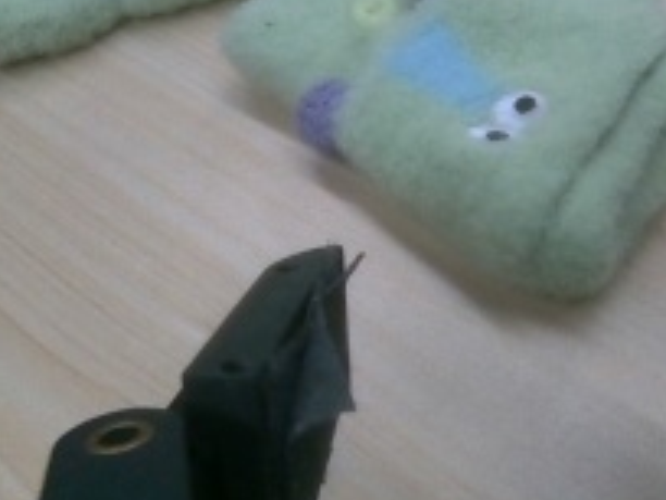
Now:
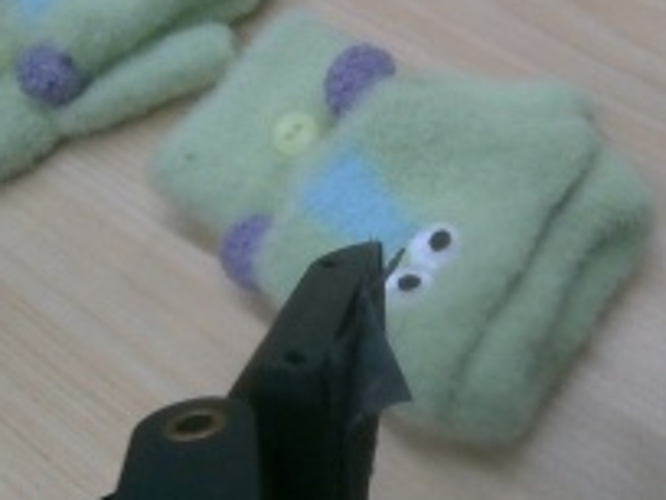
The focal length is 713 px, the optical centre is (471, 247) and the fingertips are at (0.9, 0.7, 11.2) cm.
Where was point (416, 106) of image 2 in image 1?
out of view
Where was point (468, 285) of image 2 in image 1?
[561, 134]
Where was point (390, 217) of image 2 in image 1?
[475, 81]
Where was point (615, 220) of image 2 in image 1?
out of view
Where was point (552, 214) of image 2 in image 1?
[641, 79]
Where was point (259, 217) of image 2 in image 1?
[338, 80]
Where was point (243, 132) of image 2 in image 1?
[322, 6]
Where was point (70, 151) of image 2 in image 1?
[127, 32]
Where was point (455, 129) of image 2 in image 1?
[539, 9]
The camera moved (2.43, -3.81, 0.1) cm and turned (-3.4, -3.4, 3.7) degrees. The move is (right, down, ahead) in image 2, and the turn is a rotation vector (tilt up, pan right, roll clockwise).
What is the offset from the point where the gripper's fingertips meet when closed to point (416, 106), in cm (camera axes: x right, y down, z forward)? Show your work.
Match in image 1: out of view, so can't triangulate
Depth ≈ 15.5 cm
Right of the camera = (x - centre x) × depth / focal length = (416 - 471) × 15.5 / 713 = -1.2 cm
Down from the camera = (y - centre y) × depth / focal length = (106 - 247) × 15.5 / 713 = -3.1 cm
Offset = (right, down, depth) - fingertips = (-1.2, -3.1, 15.5) - (0.9, 0.7, 11.2) = (-2.1, -3.8, 4.3) cm
Between the fingers? no
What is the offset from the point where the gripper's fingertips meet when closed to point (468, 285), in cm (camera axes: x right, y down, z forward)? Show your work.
Match in image 1: (561, 134)
Lens distortion: small
Corrected for the turn = (561, 134) rotated by (3.4, 3.4, -3.7) degrees = (597, 82)
Shift in y = 82 - 285 = -203 px
Pixels from centre = 82 - 247 = -165 px
Depth = (focal length × move down - pixels from centre × move ahead) / shift = (713 × (-3.81) - (-165) × 0.1) / (-203) = (-2716.53 - (-16.5)) / (-203) = -2700.03 / (-203) = 13.3 cm
Right of the camera = (x - centre x) × depth / focal length = (468 - 471) × 13.3 / 713 = -0.1 cm
Down from the camera = (y - centre y) × depth / focal length = (285 - 247) × 13.3 / 713 = 0.7 cm
Offset = (right, down, depth) - fingertips = (-0.1, 0.7, 13.3) - (0.9, 0.7, 11.2) = (-1.0, 0.0, 2.1) cm
Between the fingers? no
